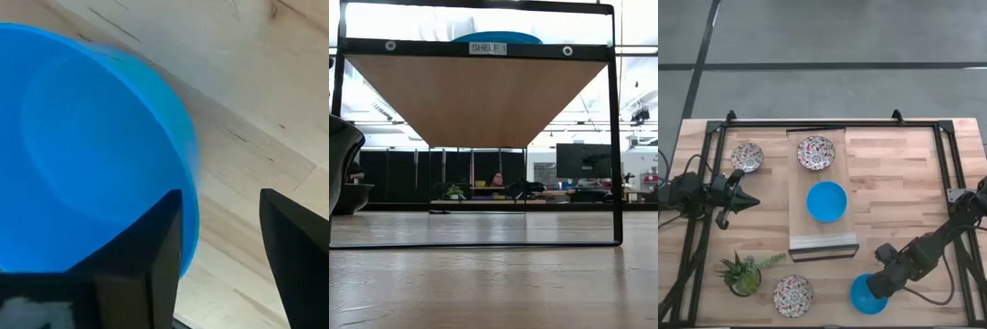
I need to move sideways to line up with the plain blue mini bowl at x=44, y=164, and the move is 4 inches left.
